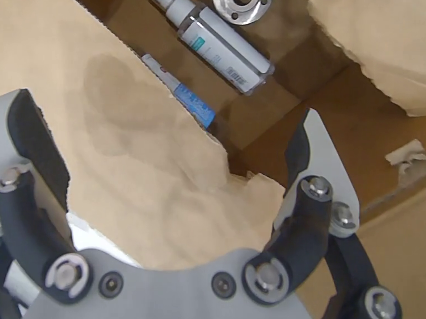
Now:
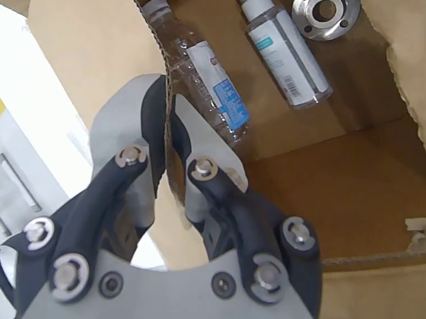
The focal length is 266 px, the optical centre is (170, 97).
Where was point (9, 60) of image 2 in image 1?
out of view
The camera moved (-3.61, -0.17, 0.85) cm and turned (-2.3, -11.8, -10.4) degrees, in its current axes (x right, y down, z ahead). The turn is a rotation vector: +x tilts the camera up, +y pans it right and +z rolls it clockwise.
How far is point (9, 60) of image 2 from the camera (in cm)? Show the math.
In image 1: out of view, so can't triangulate
Depth by eye ~ 49.2 cm
